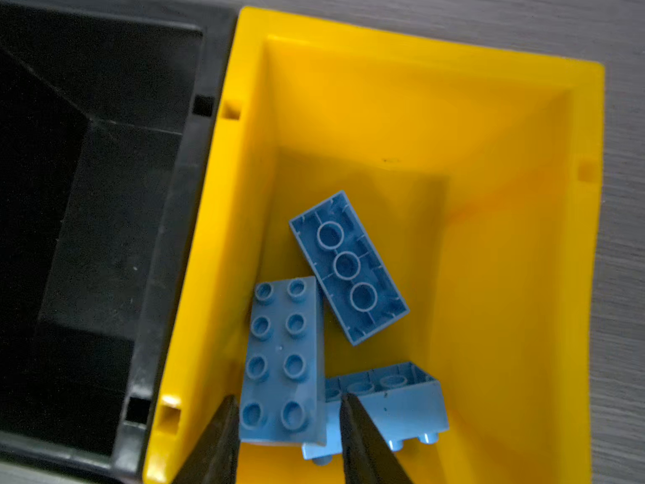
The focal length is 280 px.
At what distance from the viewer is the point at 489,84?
99 mm

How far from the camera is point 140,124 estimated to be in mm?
162

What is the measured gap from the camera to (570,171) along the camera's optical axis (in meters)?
0.095

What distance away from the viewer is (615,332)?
0.170 meters

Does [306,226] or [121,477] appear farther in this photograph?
[306,226]

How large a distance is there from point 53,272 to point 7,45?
10.5 cm

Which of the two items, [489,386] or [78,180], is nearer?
[489,386]

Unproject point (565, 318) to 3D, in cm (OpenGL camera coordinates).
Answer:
(6.9, -2.1, -8.8)

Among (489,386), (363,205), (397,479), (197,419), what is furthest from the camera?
(363,205)

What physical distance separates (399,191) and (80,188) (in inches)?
7.45

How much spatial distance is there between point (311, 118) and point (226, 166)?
6.2 cm

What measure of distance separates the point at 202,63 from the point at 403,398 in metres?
0.142

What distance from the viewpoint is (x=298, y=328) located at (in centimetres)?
12.1

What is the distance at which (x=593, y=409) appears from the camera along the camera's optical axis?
6.43 inches

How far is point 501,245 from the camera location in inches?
4.65

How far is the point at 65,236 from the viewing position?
0.499 feet

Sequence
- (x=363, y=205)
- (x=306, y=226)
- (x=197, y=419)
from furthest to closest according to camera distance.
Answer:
(x=363, y=205) → (x=306, y=226) → (x=197, y=419)

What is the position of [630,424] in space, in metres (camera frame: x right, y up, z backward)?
(0.160, -0.089, -0.163)

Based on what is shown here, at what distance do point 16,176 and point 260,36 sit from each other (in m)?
0.136

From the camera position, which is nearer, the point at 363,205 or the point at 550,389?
the point at 550,389

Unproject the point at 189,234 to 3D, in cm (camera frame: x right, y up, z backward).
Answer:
(-4.0, 0.2, -8.2)

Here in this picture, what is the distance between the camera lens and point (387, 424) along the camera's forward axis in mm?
121
